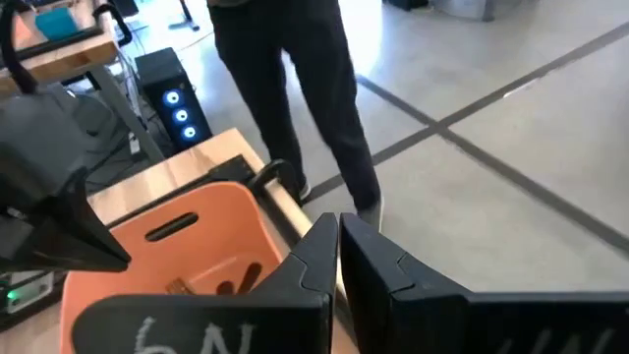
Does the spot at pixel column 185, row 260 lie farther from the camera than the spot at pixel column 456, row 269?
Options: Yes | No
No
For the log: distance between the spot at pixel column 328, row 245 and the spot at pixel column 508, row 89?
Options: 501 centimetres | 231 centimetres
231 centimetres
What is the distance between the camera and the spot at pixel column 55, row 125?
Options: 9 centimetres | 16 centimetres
16 centimetres
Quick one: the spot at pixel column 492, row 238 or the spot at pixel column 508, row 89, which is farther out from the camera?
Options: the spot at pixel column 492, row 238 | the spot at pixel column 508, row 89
the spot at pixel column 508, row 89
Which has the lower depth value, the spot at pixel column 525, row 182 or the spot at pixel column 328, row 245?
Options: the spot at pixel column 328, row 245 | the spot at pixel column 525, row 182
the spot at pixel column 328, row 245
